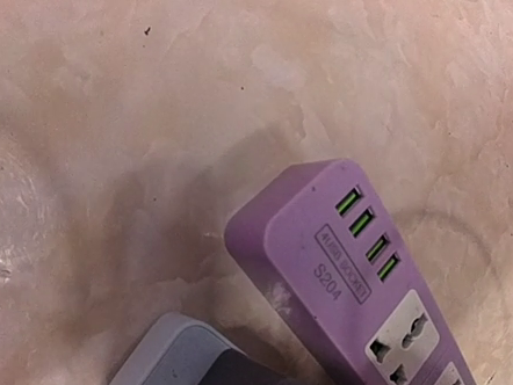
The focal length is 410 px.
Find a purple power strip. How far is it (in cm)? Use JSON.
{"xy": [318, 244], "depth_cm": 13.5}
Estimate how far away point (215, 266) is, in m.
0.15
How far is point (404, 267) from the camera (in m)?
0.16
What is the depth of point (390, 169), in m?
0.19
